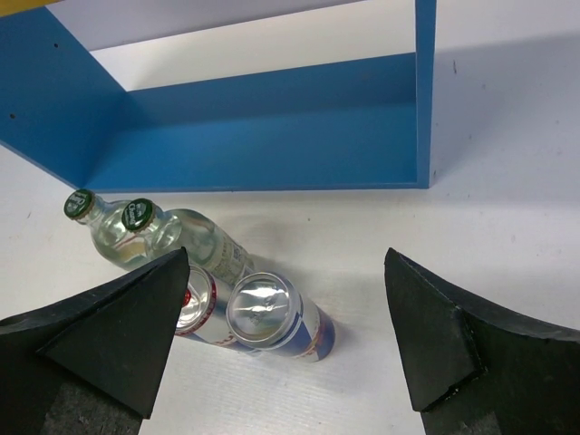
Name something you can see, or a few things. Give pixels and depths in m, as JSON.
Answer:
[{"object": "cans", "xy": [262, 312], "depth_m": 0.233}]

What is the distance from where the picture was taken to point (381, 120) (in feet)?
1.41

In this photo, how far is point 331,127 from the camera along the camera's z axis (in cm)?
44.9

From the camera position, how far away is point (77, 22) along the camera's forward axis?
0.69 m

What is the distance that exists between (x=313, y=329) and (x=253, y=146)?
10.97 inches

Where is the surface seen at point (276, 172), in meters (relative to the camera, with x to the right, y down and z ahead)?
(-0.026, -0.053, 0.443)

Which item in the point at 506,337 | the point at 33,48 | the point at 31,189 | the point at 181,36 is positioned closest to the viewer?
the point at 506,337

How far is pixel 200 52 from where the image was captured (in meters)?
0.62

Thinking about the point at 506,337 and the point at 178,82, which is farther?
the point at 178,82

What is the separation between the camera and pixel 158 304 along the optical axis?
0.392ft

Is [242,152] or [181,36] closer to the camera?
[242,152]

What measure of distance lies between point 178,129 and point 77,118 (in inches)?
6.03

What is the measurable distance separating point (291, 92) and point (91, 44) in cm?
52.4

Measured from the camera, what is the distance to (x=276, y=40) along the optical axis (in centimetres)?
57.2

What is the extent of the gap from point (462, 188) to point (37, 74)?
553 millimetres

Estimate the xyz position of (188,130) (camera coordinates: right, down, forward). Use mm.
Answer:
(-162, -125, 527)

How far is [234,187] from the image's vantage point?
0.46m

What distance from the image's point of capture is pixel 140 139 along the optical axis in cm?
55.2
